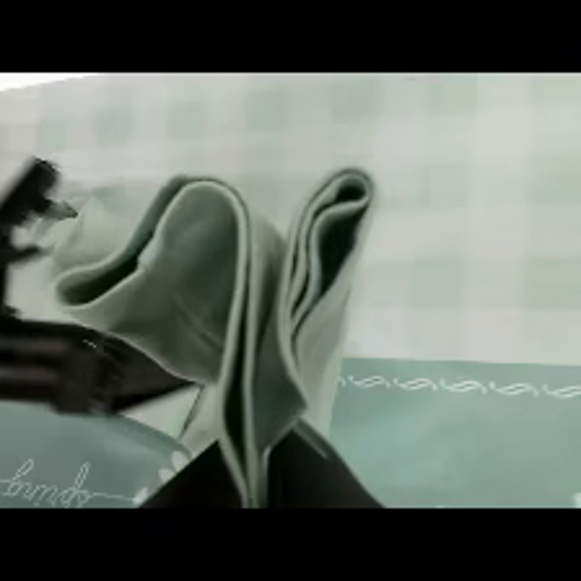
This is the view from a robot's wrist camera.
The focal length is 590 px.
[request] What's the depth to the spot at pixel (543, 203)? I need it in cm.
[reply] 43.7 cm
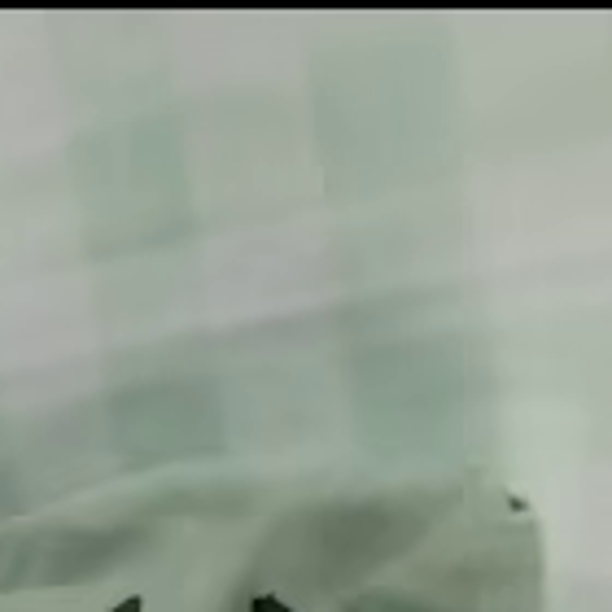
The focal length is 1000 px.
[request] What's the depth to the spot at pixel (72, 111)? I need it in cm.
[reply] 31.2 cm
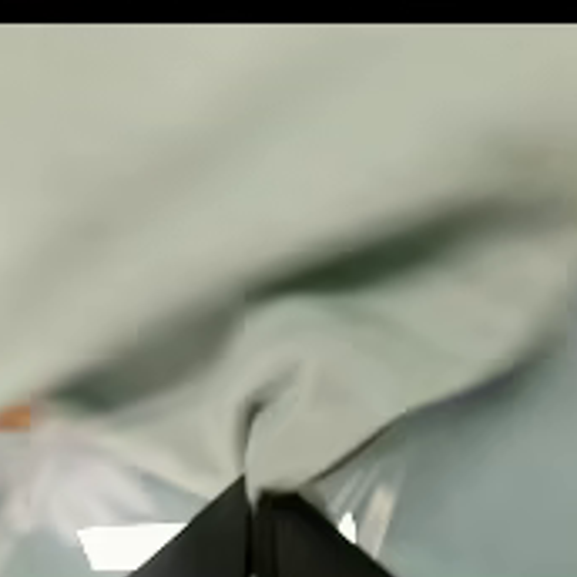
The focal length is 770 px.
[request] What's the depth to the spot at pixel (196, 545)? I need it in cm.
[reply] 14.5 cm
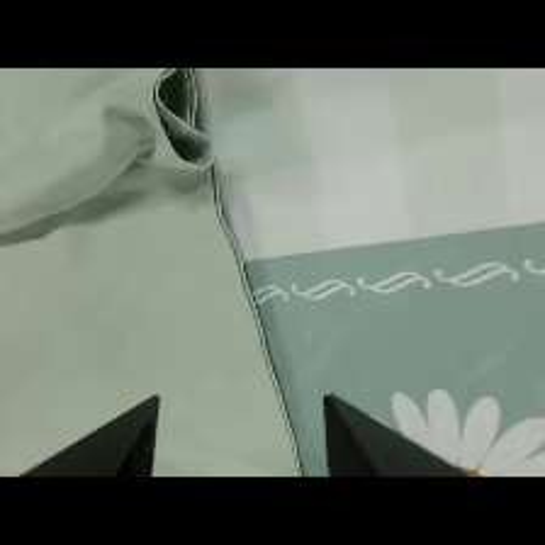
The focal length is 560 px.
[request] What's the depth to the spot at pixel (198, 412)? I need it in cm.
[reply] 35.9 cm
